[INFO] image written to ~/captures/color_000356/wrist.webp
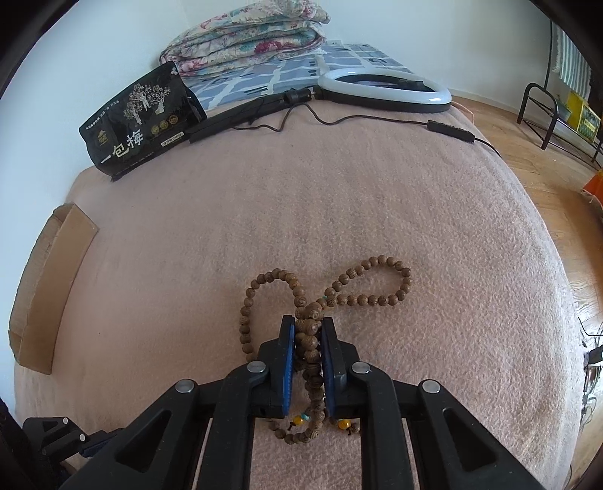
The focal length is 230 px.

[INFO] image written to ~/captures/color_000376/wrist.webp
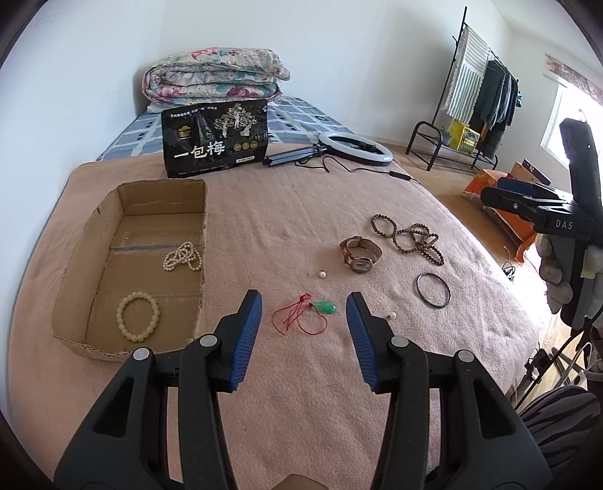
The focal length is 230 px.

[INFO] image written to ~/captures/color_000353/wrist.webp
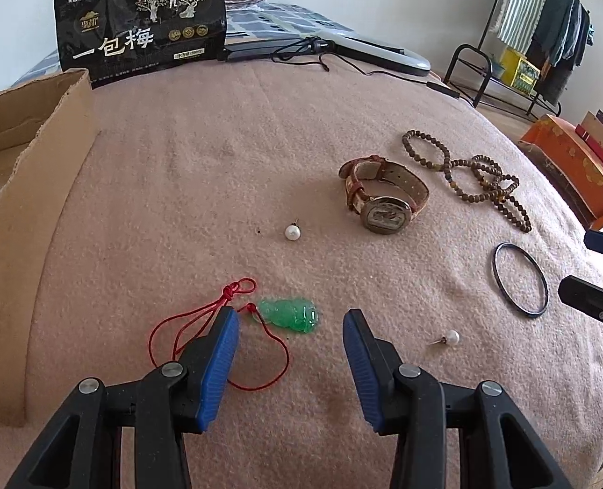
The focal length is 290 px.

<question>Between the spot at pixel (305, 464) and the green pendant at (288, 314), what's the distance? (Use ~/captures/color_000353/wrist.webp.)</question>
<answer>Approximately 7.2 cm</answer>
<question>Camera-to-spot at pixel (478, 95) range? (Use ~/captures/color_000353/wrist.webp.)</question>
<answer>Approximately 139.2 cm</answer>
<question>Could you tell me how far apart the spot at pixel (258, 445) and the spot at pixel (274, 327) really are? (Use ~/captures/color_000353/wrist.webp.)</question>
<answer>Approximately 5.7 cm</answer>
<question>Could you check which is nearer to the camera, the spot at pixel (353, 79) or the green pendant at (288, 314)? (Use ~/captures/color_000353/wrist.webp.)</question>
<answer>The green pendant at (288, 314)</answer>
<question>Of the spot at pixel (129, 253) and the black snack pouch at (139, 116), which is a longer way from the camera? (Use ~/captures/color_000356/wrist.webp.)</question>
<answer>The black snack pouch at (139, 116)</answer>
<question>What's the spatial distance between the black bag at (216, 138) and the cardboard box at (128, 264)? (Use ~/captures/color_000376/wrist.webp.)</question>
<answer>Approximately 31.1 cm</answer>
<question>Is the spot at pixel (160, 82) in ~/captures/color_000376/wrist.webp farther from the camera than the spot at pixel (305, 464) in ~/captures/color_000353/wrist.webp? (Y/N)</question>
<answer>Y</answer>
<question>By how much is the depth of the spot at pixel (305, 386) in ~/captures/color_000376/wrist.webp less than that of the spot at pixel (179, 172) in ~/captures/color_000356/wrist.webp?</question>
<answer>7.2 cm</answer>
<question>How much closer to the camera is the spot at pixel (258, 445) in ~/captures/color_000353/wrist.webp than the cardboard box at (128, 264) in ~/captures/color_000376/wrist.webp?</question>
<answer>15.4 cm</answer>
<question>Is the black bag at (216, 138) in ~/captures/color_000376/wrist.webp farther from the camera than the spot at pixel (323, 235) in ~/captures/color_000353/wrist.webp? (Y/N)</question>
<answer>Y</answer>
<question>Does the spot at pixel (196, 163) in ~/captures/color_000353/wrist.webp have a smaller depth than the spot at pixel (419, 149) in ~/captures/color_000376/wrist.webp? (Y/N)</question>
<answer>Y</answer>
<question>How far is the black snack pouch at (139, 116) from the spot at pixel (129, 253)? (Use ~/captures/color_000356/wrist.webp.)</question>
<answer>Approximately 26.4 cm</answer>
